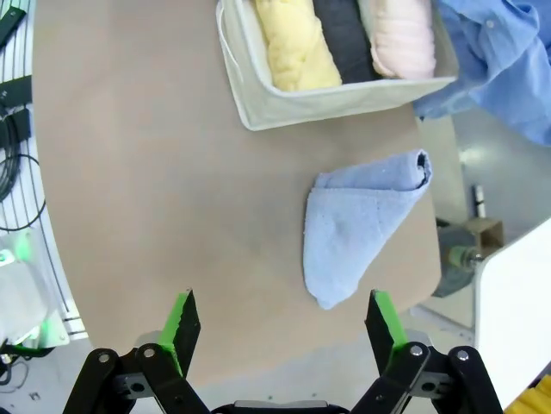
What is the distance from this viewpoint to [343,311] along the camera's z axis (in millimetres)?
473

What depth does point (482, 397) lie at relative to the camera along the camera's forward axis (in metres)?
0.07

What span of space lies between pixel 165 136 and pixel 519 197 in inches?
95.02

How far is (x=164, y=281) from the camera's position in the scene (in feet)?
1.33

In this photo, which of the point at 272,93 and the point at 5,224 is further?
the point at 5,224

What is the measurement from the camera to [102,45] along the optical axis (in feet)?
1.18

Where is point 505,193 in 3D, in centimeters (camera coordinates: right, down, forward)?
(159.4, -14.1, 176.9)

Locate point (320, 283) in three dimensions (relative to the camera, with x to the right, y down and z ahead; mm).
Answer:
(60, 95, 419)

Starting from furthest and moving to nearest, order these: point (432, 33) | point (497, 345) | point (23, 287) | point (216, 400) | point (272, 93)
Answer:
point (216, 400)
point (497, 345)
point (23, 287)
point (432, 33)
point (272, 93)

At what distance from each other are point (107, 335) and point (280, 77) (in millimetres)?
428

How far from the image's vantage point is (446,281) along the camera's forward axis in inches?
44.30

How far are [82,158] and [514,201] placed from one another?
245.1cm

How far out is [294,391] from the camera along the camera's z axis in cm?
145.7

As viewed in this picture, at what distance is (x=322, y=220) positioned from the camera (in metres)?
0.39

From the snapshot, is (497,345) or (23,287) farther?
(497,345)

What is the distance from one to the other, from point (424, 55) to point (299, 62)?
0.541 feet

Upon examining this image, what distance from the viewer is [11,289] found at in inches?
14.92

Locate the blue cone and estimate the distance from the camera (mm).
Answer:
(357, 224), 346 mm
